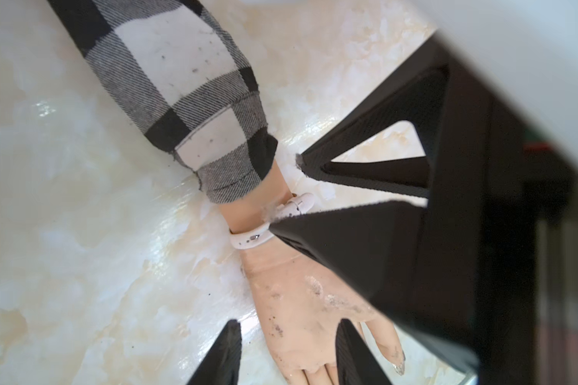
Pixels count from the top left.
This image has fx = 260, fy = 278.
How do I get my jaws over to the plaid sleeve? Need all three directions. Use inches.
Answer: To get to the plaid sleeve: 2 inches to the left, 3 inches up and 3 inches forward.
